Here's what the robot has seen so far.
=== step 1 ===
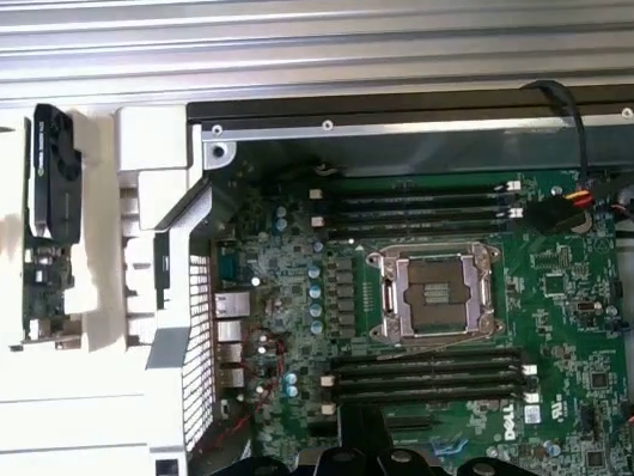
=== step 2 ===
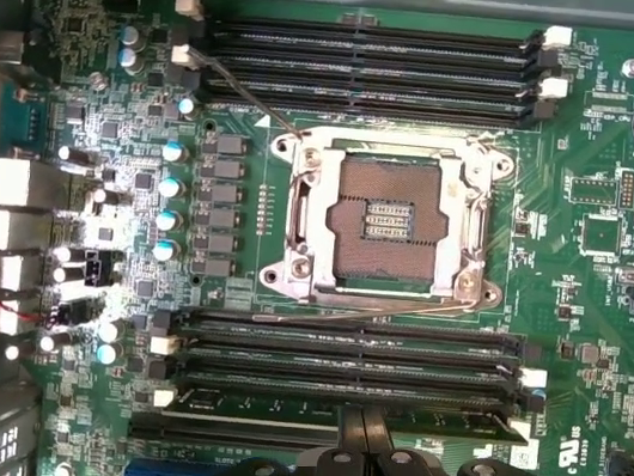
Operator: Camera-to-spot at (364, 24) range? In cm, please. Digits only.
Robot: 20.2
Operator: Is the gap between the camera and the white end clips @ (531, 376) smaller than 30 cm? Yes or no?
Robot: Yes.
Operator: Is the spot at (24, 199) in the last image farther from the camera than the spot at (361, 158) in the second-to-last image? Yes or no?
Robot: No.
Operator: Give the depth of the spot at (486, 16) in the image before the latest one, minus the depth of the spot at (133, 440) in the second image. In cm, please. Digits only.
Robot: 18.8
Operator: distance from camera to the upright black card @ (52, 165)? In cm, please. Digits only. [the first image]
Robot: 31.3
